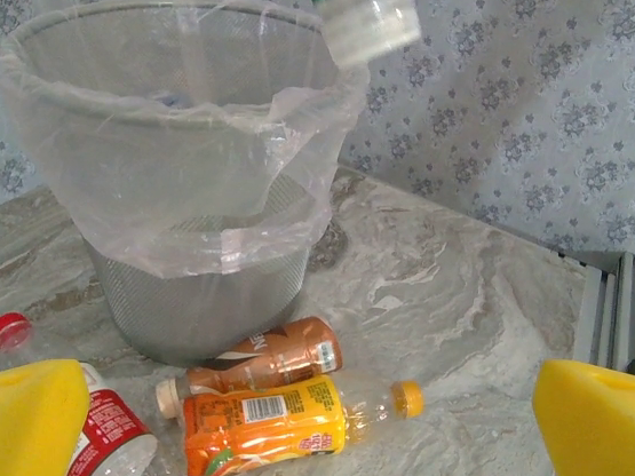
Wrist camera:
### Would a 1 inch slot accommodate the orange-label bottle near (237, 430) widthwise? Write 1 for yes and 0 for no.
0

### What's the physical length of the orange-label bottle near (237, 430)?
Maybe 4.7 inches.

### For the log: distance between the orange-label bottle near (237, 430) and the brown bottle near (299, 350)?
My estimate is 3.5 inches.

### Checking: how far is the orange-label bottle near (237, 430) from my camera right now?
13.2 inches.

